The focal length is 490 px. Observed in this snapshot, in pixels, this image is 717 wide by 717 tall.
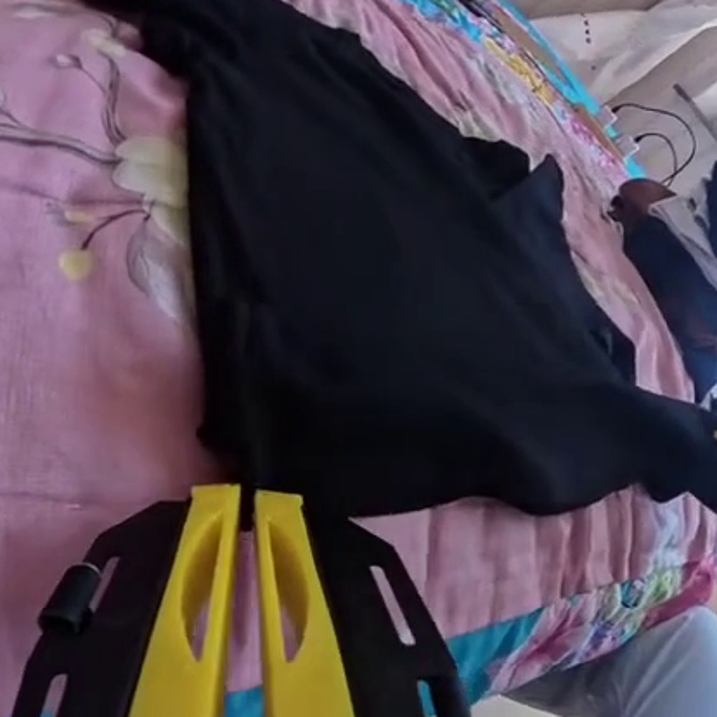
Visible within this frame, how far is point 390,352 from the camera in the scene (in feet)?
0.781

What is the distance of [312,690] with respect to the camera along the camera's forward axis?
0.206 ft

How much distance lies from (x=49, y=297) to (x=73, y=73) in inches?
5.52

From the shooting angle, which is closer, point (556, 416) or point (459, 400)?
point (459, 400)

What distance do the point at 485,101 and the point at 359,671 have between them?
66.8 centimetres

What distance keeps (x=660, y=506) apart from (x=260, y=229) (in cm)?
40.5

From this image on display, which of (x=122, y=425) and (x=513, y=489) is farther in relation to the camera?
(x=513, y=489)

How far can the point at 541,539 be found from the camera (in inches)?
10.63

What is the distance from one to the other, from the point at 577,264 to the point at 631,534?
0.897ft

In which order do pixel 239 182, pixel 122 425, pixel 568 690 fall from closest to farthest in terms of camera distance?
pixel 122 425 → pixel 239 182 → pixel 568 690

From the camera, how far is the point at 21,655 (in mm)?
102

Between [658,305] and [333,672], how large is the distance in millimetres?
732

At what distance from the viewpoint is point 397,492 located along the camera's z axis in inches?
8.14

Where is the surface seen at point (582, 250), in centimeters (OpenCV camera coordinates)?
(24.9, -12.8, 52.8)

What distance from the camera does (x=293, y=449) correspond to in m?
0.182

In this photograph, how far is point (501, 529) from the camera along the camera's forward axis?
250mm

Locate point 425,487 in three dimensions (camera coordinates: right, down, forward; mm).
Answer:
(31, 57, 217)

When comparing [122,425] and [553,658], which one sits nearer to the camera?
[122,425]

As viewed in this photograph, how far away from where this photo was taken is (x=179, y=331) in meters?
0.178

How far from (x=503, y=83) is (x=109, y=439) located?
73.6 cm

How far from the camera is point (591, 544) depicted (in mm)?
300

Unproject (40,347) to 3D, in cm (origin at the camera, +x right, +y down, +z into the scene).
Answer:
(-10.5, -0.9, 14.3)

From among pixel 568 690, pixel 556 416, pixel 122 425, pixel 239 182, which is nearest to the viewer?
pixel 122 425
